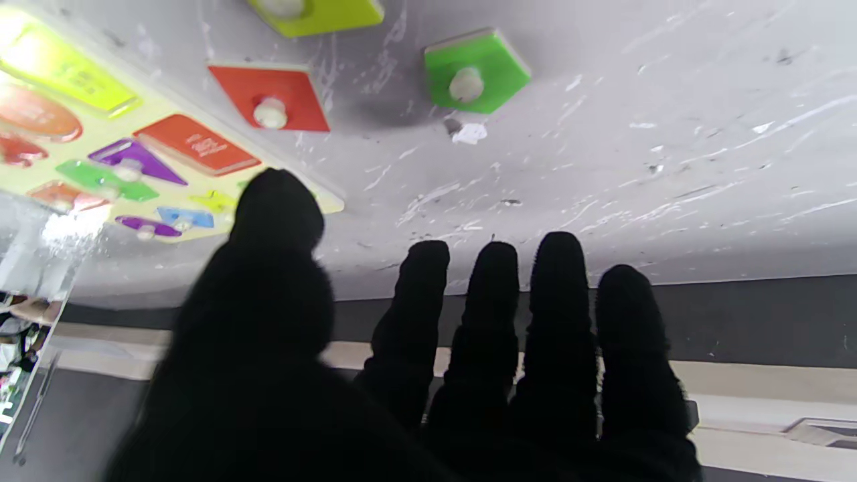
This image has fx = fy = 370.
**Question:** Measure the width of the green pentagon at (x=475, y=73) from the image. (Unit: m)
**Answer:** around 0.039 meters

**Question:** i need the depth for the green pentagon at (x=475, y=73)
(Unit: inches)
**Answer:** around 5.6 inches

